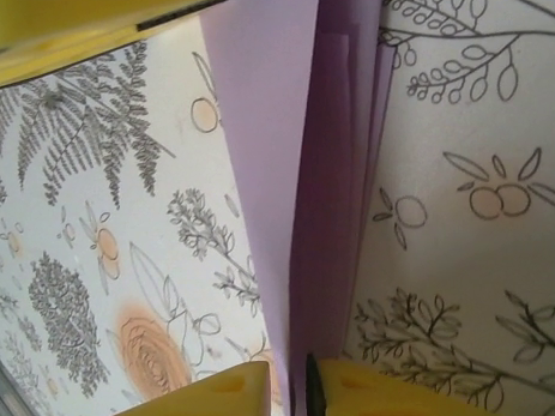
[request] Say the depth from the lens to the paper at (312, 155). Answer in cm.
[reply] 8.7
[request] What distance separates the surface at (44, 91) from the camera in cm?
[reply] 15.2
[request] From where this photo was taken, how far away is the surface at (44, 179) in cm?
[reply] 16.8
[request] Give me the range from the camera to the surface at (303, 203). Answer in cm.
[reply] 9.2
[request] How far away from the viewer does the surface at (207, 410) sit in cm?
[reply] 7.0
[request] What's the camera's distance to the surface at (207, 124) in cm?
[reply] 10.7
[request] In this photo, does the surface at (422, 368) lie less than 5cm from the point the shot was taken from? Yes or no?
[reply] No
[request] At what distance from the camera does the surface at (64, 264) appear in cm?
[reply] 17.7
